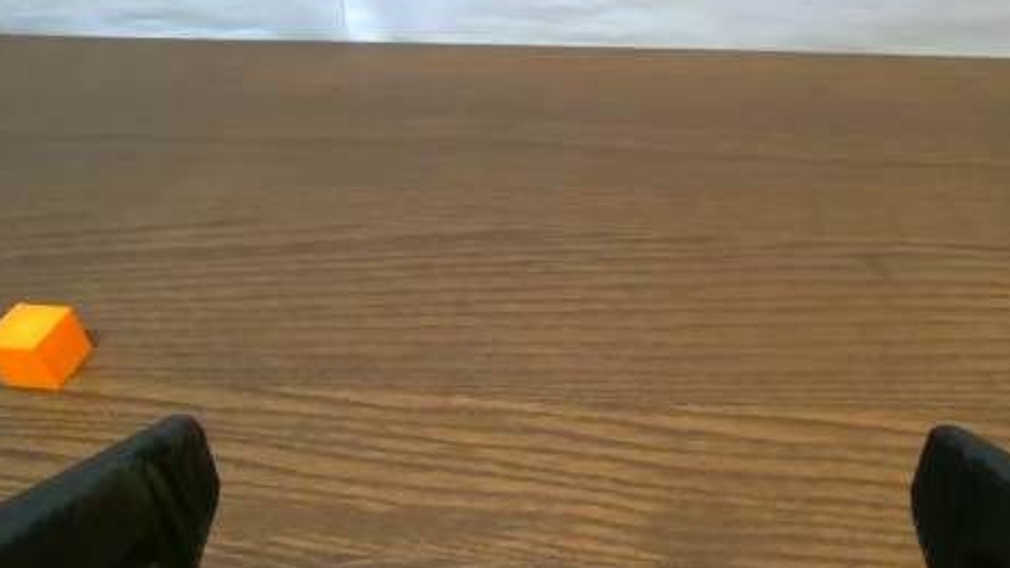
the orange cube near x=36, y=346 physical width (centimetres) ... 4.0
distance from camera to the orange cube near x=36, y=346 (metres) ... 0.307
